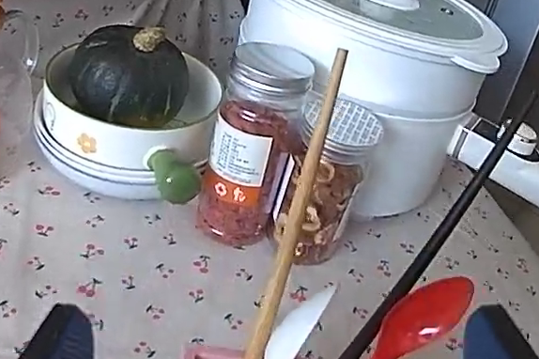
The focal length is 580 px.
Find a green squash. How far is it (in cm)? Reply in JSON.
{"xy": [126, 73], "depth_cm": 42.4}
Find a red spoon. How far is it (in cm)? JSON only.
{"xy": [429, 311], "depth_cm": 21.9}
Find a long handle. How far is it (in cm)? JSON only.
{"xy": [272, 290], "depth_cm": 22.9}
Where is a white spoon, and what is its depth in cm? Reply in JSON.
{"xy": [288, 336], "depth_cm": 22.2}
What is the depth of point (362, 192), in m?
0.47
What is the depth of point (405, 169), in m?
0.47
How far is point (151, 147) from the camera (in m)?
0.41
